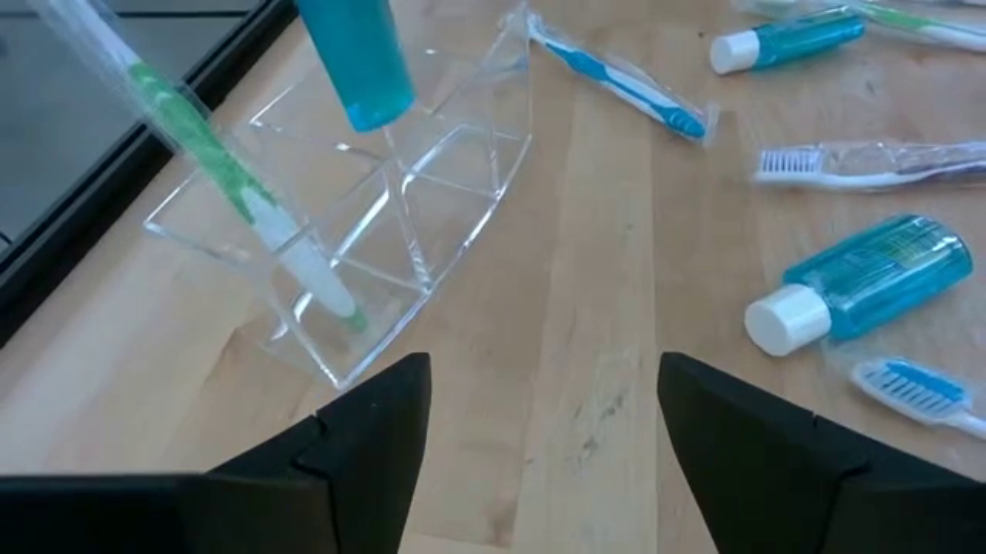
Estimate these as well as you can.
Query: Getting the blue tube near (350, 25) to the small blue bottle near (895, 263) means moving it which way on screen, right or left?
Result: Right.
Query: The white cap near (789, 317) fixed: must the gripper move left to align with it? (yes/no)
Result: No.
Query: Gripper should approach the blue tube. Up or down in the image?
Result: Up.
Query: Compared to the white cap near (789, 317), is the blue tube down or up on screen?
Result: Up.
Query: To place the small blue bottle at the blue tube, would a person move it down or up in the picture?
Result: Up.
